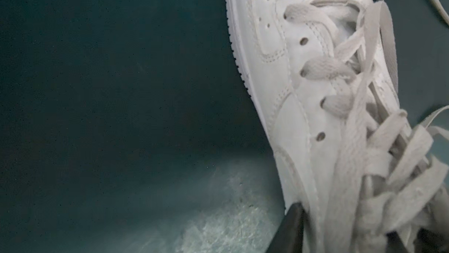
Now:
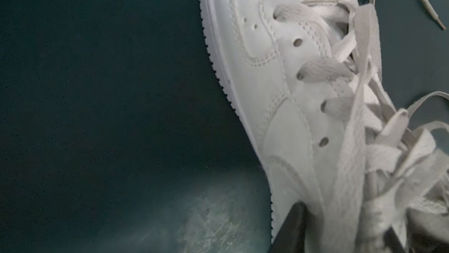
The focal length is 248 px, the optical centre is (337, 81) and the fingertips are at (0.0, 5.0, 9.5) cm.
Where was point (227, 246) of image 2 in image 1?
out of view
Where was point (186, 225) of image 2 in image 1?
[183, 236]
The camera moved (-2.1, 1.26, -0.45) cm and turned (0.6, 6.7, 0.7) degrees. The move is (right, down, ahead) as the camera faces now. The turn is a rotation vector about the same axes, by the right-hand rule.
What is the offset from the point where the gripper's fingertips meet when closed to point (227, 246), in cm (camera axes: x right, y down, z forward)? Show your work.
Same point in image 1: out of view, so can't triangulate
Estimated depth ~ 14.3 cm
Right of the camera ~ -6.4 cm
Down from the camera ~ 9.0 cm
Offset = (right, down, depth) - fingertips = (-6.4, 9.0, 14.3) - (0.0, 5.0, 9.5) = (-6.4, 4.0, 4.8) cm
Would the fingertips close on that exact spot? no
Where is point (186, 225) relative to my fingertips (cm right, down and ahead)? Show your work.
Same point in image 1: (183, 236)
Lens distortion: small
Without the rotation = (183, 236) rotated by (-0.6, -6.7, -0.7) degrees = (140, 255)
Shift in x = 140 - 186 = -46 px
Pixels from centre = 140 - 337 = -197 px
Depth = (focal length * move right - pixels from centre * move ahead) / shift = (248 * (-2.1) - (-197) * (-0.45)) / (-46) = (-520.8 - 88.65) / (-46) = -609.45 / (-46) = 13.2 cm
Right of the camera ~ -8.0 cm
Down from the camera ~ 7.2 cm
Offset = (right, down, depth) - fingertips = (-8.0, 7.2, 13.2) - (0.0, 5.0, 9.5) = (-8.0, 2.2, 3.7) cm
Would the fingertips close on that exact spot? no
